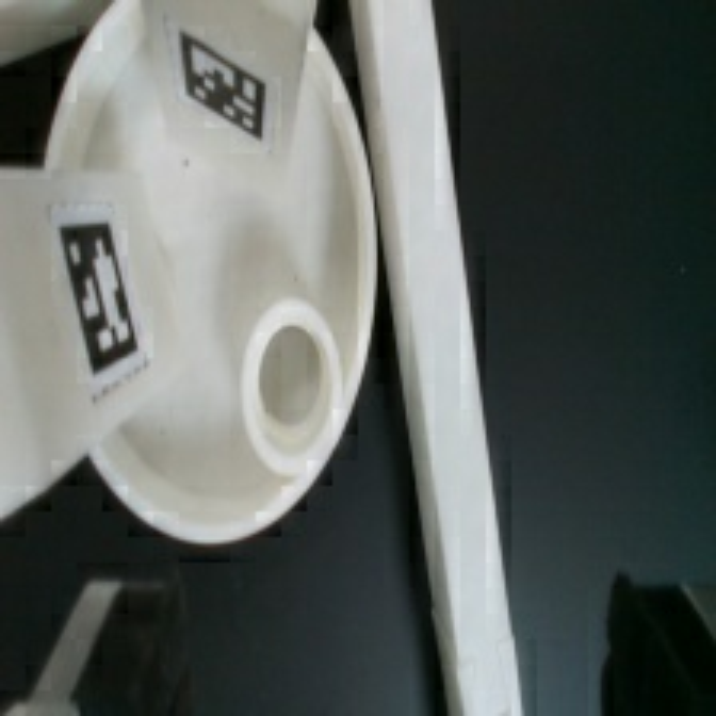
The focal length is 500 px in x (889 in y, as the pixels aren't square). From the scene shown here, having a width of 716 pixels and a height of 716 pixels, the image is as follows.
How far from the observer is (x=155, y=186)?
0.571ft

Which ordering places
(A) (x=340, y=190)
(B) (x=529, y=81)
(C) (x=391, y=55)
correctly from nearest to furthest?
(C) (x=391, y=55) → (A) (x=340, y=190) → (B) (x=529, y=81)

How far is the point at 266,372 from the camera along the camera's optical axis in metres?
0.182

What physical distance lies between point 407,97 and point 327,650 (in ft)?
0.405

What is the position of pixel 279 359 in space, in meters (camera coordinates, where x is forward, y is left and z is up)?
(0.184, 0.031, -0.002)

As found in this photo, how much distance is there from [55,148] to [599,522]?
0.727 feet

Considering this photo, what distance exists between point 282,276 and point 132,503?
65 millimetres

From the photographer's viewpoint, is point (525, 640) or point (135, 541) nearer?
point (135, 541)

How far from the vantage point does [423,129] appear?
164 millimetres

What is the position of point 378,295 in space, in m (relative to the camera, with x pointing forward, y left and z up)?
(0.196, -0.006, 0.012)

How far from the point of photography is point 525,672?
0.716ft

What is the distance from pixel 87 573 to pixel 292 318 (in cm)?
9.5

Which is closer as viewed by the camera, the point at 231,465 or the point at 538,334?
the point at 231,465

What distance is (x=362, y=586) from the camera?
203mm

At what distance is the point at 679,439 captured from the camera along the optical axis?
224 mm

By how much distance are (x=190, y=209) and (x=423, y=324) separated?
0.084 m

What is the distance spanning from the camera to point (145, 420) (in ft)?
0.569

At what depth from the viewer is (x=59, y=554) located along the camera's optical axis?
181 millimetres

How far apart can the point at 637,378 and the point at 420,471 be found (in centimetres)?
10.3

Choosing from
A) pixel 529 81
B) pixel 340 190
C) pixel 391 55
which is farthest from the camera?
pixel 529 81

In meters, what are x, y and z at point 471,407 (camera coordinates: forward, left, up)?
(0.173, -0.037, -0.011)

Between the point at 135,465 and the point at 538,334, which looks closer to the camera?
the point at 135,465

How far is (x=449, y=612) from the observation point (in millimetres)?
180
